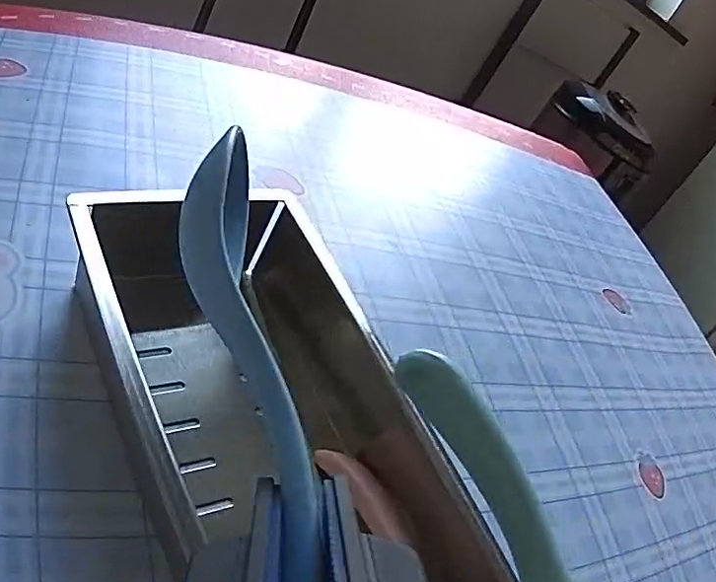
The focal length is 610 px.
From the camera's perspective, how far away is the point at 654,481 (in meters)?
0.312

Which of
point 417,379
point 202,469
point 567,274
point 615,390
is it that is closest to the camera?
point 417,379

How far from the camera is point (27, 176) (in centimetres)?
25.1

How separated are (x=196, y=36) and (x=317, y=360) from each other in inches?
12.11

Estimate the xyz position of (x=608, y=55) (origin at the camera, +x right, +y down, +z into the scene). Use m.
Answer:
(0.673, -0.634, 1.441)

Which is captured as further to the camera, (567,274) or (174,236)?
(567,274)

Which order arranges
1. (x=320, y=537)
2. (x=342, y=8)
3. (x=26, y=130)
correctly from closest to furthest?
1. (x=320, y=537)
2. (x=26, y=130)
3. (x=342, y=8)

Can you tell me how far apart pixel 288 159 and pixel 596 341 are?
229mm

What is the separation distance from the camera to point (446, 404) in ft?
0.505

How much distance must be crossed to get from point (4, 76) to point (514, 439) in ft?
1.122

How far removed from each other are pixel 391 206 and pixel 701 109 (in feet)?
5.837

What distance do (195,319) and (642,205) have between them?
2.017m

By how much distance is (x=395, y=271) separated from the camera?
1.069 feet

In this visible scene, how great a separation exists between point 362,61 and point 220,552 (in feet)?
4.361

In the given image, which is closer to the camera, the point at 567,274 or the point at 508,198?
the point at 567,274

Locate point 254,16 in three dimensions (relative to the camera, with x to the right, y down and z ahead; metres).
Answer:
(-0.189, -0.542, 1.093)

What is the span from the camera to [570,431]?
304 millimetres

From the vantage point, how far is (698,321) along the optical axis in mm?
1602

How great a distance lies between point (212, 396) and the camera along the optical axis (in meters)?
0.219

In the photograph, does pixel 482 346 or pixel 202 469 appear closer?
pixel 202 469

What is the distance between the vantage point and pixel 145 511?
176mm

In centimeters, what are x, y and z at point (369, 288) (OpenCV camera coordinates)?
(0.6, -0.1, 30.5)

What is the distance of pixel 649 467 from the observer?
1.045ft
